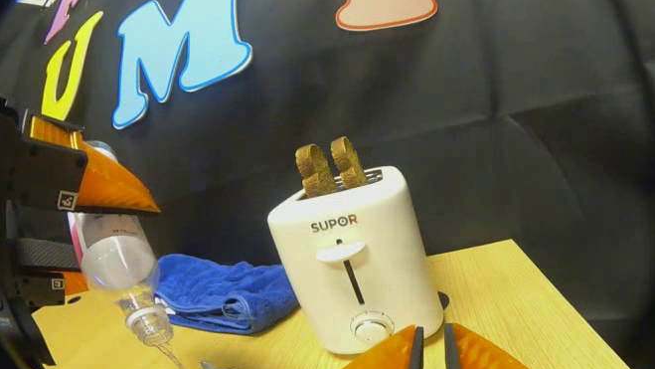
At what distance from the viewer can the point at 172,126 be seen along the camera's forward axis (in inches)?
19.89

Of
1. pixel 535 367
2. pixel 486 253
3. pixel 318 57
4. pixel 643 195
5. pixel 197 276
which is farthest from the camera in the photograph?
pixel 197 276

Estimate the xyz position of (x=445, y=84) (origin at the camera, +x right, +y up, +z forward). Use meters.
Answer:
(0.168, 0.173, 0.429)

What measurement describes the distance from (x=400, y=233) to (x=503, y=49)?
37.5cm

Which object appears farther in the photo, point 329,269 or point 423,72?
point 423,72

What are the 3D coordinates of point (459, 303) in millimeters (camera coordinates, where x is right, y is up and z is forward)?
(131, -144, 290)

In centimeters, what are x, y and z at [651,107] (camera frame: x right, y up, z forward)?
(35.1, 10.7, 20.6)

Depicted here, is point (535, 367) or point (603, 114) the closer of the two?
point (535, 367)

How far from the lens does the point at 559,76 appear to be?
323 millimetres

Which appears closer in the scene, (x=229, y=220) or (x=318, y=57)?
(x=318, y=57)

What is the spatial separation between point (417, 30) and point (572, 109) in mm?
269

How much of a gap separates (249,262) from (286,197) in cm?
15.2

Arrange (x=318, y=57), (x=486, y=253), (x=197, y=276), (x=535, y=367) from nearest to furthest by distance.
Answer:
(x=535, y=367) < (x=486, y=253) < (x=318, y=57) < (x=197, y=276)

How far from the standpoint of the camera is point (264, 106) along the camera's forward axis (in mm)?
475

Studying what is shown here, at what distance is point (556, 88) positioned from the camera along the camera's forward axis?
12.99 inches

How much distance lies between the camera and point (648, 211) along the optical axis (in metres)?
0.240

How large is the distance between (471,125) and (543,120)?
4.28 inches

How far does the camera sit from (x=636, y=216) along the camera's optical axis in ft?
0.848

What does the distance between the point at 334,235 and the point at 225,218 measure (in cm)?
34.0

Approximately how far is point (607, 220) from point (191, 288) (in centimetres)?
64.7

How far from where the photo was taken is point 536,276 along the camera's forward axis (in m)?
0.284

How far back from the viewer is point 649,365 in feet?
0.675

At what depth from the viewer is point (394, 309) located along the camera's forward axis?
0.238m
